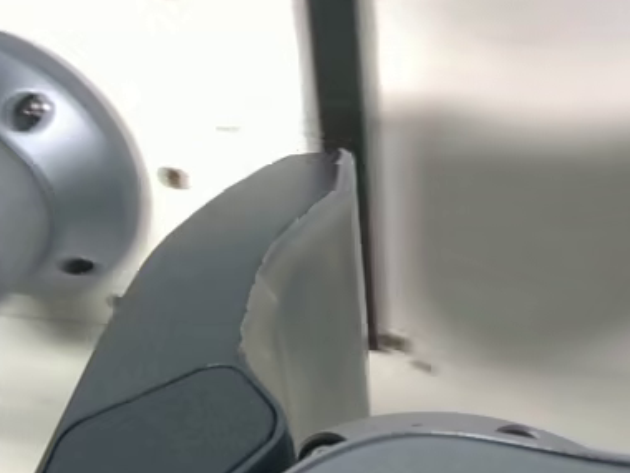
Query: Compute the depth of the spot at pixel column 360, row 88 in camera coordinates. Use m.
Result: Approx. 0.196 metres
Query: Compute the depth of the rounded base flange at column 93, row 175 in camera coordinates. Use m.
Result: Approx. 0.221 metres
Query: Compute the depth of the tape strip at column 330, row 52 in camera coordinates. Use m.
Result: Approx. 0.192 metres
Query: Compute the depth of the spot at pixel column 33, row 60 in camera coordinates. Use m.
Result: Approx. 0.209 metres
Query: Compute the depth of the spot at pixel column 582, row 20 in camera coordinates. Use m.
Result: Approx. 0.170 metres
